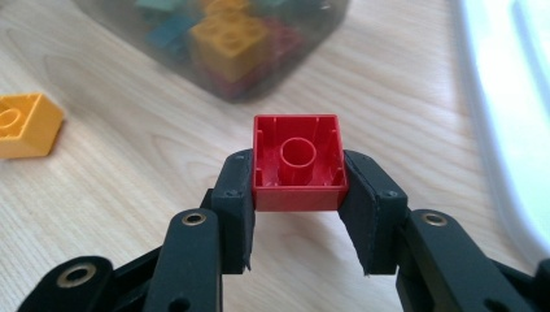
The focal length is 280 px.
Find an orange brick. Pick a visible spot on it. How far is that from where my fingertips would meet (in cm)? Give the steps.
Where the fingertips would meet: pixel (296, 172), depth ≈ 11.2 cm
Orange brick: pixel (25, 122), depth ≈ 15.7 cm
Forward = object depth - fingertip depth = 15.7 - 11.2 = 4.5 cm
Right of the fingertips ≈ -14.8 cm
Down from the fingertips ≈ -2.5 cm
Straight-line distance = √(forward² + right² + down²) = √(4.5² + (-14.8)² + (-2.5)²) = 15.7 cm
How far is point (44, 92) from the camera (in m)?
0.193
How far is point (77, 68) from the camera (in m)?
0.203
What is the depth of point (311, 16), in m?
0.165
